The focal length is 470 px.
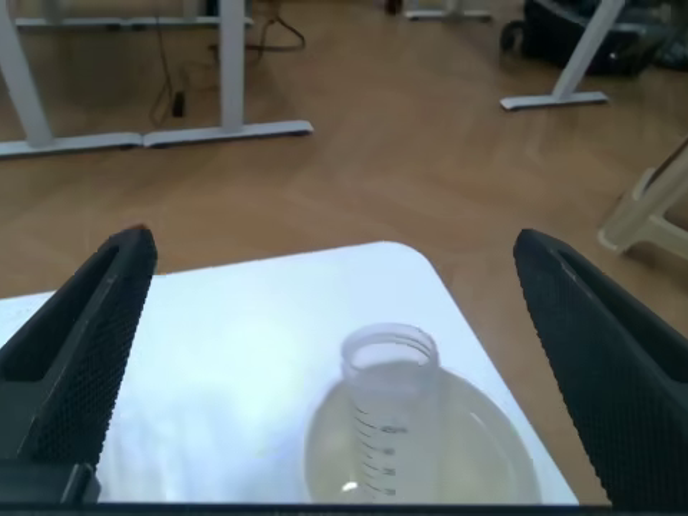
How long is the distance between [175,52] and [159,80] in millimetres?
262

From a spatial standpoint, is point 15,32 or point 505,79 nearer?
point 15,32

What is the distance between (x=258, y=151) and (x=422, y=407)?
1510 millimetres

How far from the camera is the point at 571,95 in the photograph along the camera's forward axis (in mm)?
2167

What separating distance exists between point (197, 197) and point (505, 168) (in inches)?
43.64

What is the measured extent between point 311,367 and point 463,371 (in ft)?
0.297

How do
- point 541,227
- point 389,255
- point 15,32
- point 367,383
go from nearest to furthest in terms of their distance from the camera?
1. point 367,383
2. point 389,255
3. point 15,32
4. point 541,227

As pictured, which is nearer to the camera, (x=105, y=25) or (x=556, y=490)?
(x=556, y=490)

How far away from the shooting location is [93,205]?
4.191 feet

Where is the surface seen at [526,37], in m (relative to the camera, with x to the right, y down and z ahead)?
(0.914, -1.109, 2.438)

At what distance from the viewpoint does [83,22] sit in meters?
2.007

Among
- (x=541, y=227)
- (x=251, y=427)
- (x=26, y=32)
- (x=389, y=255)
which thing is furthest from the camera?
(x=26, y=32)

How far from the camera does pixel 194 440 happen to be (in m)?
0.226

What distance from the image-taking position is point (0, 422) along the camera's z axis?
0.259 ft

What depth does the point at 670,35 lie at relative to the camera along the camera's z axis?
240.9 centimetres

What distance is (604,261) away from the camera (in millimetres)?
1503

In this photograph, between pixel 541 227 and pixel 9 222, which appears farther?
pixel 541 227

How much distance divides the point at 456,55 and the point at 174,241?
5.899 ft

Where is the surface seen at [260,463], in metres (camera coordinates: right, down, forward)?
(-0.042, 0.102, 0.225)

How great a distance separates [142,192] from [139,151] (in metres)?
0.210

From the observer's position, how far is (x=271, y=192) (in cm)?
145.0

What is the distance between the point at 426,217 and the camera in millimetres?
1498

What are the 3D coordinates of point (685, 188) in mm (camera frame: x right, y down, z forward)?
(941, -192, 1373)
